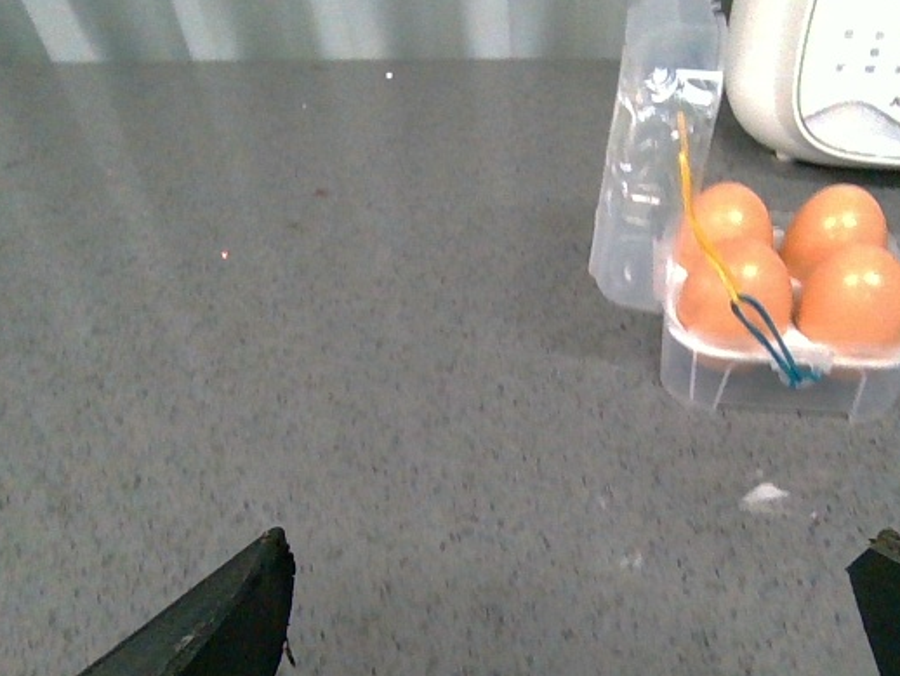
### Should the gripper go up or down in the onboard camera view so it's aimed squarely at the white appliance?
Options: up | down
up

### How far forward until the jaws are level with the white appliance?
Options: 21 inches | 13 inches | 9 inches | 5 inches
13 inches

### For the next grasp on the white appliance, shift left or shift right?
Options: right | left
right

